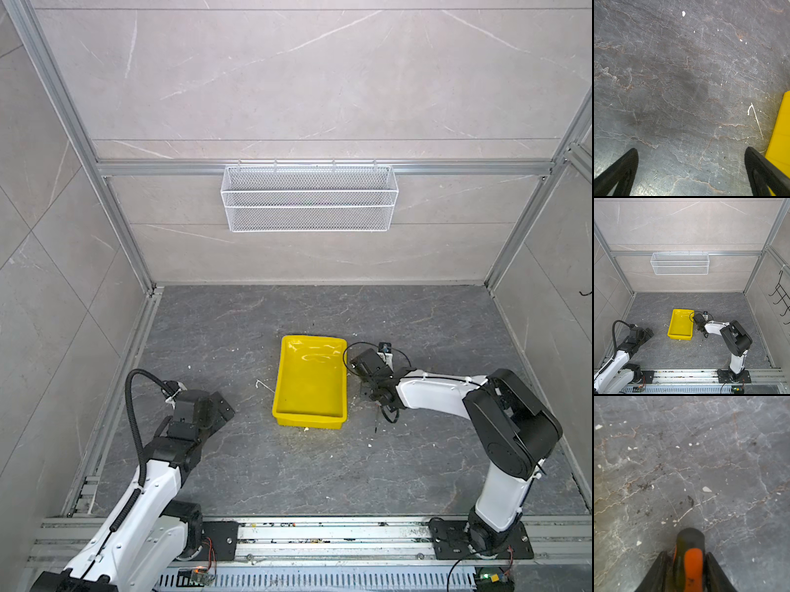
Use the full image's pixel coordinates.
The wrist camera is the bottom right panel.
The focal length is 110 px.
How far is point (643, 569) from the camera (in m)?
0.096
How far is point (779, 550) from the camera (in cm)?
10.6
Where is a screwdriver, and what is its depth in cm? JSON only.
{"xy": [692, 563], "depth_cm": 7.6}
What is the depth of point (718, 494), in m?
0.110
